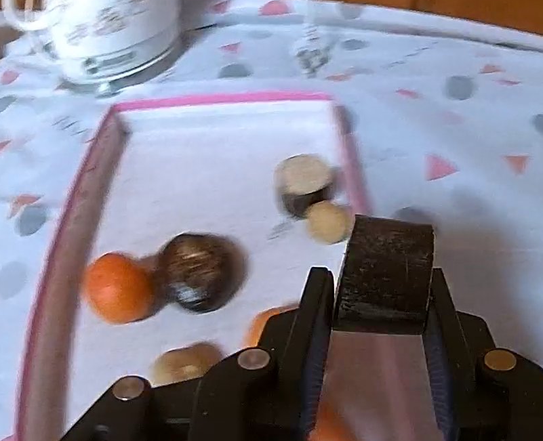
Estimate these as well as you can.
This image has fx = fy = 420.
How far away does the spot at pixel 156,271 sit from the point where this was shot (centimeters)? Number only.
23.0

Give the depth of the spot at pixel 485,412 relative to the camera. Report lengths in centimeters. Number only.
6.3

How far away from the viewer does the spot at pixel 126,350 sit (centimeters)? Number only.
22.0

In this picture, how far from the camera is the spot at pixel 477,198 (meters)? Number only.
0.285

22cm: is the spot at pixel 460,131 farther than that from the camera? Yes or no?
yes

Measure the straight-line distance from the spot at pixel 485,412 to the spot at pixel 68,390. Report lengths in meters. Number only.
0.218

